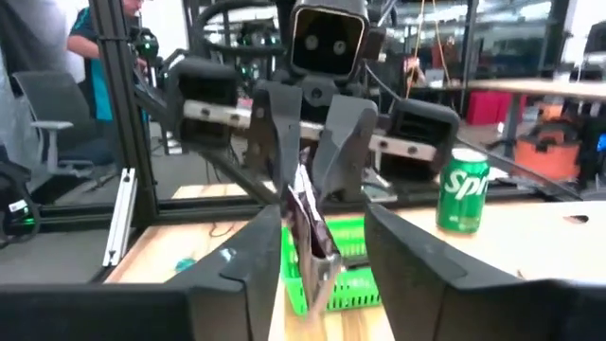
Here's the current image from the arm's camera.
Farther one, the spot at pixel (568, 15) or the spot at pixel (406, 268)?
the spot at pixel (568, 15)
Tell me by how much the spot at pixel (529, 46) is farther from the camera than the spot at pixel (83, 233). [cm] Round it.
377 cm
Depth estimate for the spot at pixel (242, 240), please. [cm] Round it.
8 cm
